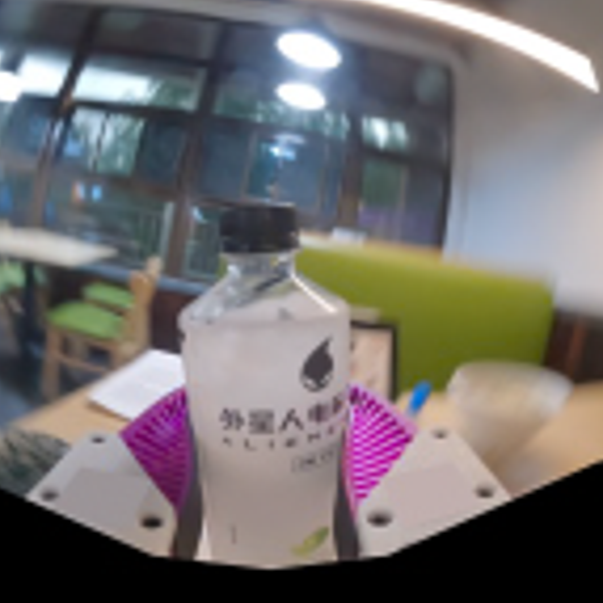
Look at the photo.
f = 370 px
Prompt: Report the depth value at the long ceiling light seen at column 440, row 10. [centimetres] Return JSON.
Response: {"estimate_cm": 82.3}

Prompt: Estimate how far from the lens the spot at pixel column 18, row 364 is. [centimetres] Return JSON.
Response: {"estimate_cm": 181.7}

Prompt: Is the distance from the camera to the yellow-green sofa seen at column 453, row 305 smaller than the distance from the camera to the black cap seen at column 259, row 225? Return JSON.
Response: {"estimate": false}

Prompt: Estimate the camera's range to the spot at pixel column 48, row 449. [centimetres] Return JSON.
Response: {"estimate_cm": 21.7}

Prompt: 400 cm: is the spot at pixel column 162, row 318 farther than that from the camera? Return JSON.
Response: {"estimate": false}

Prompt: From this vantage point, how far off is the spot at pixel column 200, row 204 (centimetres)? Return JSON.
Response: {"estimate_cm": 291.0}

